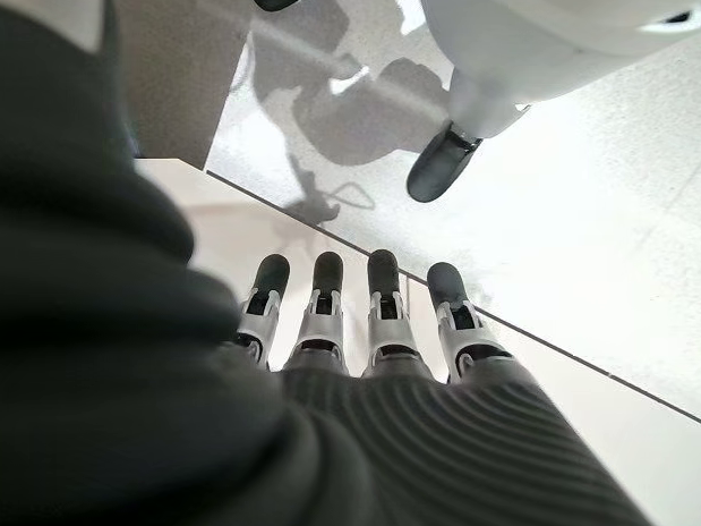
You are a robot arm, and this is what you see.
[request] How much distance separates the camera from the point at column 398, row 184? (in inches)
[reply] 22.7 inches.
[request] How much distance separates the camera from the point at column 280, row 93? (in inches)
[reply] 21.8 inches.
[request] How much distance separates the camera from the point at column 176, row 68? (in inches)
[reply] 21.9 inches.
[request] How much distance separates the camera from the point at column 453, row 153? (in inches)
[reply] 20.6 inches.
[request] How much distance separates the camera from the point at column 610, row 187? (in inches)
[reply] 21.3 inches.
